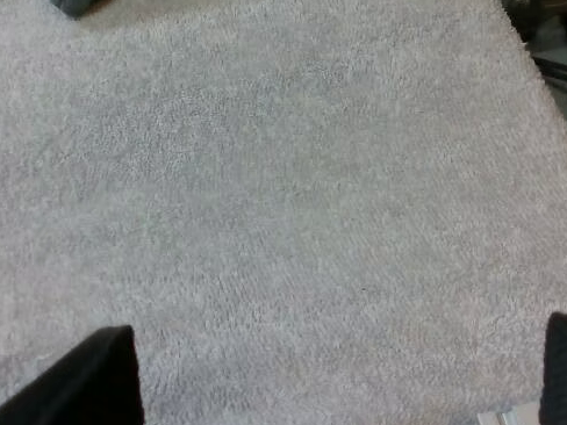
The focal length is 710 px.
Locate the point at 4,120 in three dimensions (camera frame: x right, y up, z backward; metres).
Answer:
(-0.161, 0.053, -0.414)

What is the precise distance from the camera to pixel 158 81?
40.5cm

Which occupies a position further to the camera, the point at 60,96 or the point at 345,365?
the point at 60,96

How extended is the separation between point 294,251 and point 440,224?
67 millimetres

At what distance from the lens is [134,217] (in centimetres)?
35.6

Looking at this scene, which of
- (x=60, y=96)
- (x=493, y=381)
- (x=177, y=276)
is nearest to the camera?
(x=493, y=381)

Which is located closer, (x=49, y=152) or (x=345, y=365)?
(x=345, y=365)

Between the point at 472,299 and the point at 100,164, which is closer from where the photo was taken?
the point at 472,299

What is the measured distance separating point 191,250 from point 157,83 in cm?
11.7

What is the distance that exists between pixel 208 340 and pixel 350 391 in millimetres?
67

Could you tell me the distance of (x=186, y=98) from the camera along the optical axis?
394 millimetres

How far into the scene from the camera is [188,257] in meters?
0.337

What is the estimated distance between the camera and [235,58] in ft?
1.321

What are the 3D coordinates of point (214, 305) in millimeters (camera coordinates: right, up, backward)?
(-31, -42, -319)

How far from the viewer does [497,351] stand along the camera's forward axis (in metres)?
0.280

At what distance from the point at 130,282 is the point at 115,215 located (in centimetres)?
4.1

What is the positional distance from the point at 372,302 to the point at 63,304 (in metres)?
0.145

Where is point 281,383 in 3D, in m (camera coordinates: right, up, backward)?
(-0.001, -0.071, -0.293)

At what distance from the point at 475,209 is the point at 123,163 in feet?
0.601

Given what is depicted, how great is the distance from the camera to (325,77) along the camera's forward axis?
0.380 m

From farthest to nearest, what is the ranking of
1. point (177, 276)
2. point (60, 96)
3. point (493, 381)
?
point (60, 96) > point (177, 276) > point (493, 381)

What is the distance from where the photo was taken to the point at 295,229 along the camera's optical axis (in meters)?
0.332

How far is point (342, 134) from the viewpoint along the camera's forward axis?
0.357m
